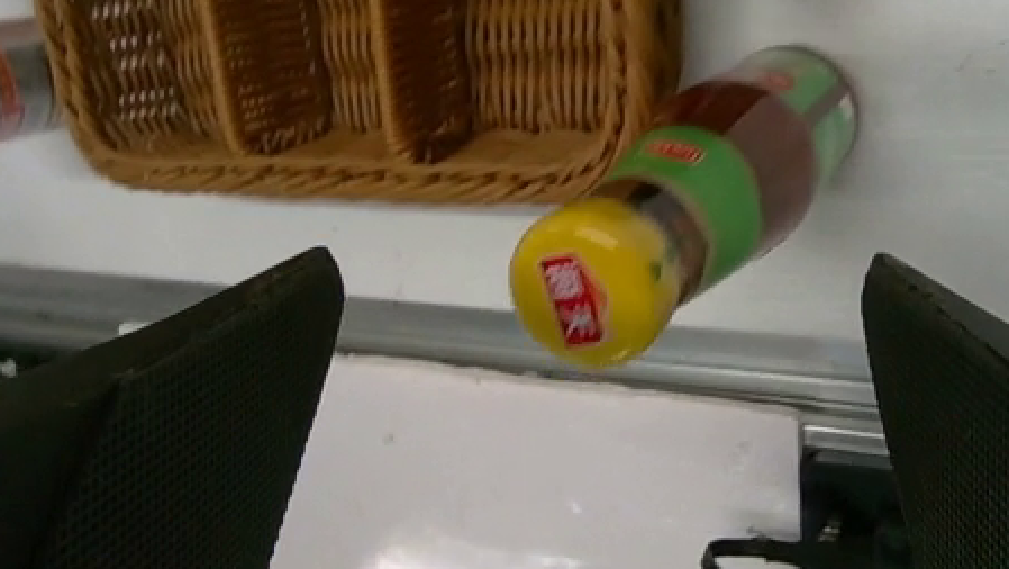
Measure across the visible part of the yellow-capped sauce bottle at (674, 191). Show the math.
True span ≈ 3.7 cm
Endpoints: (634, 146), (741, 264)
Apparent span = √((741 − 634)² + (264 − 146)²) = 159 px
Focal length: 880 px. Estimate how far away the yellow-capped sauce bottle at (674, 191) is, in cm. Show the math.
Depth = focal length × true span ÷ apparent span = 880 × 3.7 ÷ 159 = 20.5 cm
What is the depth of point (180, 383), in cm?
9.6
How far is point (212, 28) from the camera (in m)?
0.360
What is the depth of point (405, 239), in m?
0.428
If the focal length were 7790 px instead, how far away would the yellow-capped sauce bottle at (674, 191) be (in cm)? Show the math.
Depth = focal length × true span ÷ apparent span = 7790 × 3.7 ÷ 159 = 181.3 cm
